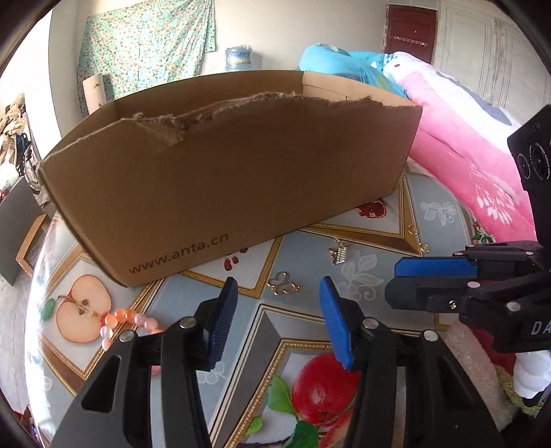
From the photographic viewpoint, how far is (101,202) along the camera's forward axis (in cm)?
7.8

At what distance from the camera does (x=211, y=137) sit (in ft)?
0.29

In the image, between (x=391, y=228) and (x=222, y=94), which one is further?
(x=222, y=94)

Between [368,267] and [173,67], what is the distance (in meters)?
2.13

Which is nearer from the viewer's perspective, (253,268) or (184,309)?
(184,309)

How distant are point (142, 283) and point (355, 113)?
18.9 centimetres

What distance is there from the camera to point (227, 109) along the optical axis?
0.08 m

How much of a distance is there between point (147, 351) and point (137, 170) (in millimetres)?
78

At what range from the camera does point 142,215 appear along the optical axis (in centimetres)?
9.7

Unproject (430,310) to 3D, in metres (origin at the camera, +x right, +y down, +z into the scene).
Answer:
(0.073, 0.037, 0.076)

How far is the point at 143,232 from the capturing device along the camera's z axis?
4.10 inches

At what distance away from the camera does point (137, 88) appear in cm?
126.3

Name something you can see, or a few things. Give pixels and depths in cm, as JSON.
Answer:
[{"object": "torn cardboard box", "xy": [224, 179], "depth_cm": 10.9}, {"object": "looped gold clasp", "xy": [283, 283], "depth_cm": 14.3}, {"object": "glossy fruit-print tablecloth", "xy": [372, 279], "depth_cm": 14.7}, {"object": "silver charm", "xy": [339, 255], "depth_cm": 16.1}]

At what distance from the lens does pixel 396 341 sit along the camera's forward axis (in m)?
0.07

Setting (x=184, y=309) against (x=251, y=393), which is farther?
(x=184, y=309)

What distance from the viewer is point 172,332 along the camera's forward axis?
0.223ft

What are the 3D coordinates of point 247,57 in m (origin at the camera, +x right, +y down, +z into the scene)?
(-0.251, -1.543, 1.380)

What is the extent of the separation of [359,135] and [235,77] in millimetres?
215
